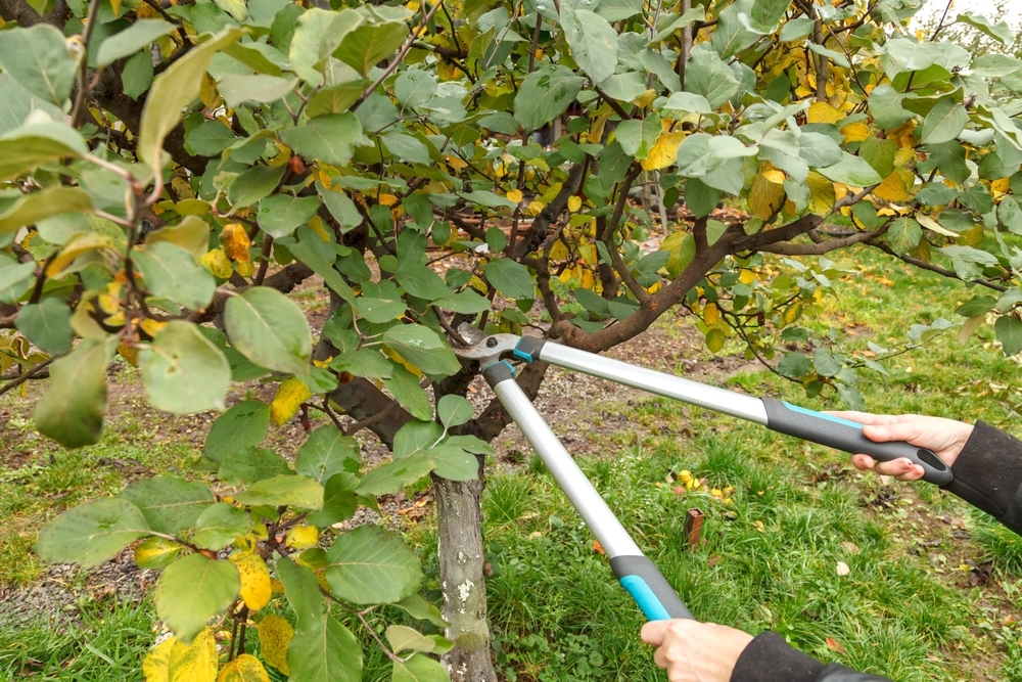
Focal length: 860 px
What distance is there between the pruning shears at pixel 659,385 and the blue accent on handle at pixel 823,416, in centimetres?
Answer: Around 22.1 centimetres
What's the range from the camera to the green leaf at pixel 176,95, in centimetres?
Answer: Around 53.9 centimetres
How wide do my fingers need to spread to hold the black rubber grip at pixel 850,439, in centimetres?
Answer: Around 3.7 centimetres
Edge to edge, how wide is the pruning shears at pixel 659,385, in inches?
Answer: Around 11.2 inches
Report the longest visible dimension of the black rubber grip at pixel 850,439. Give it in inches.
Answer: Around 9.6 inches
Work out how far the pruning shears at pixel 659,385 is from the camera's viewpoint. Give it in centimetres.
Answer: Around 103.4 centimetres
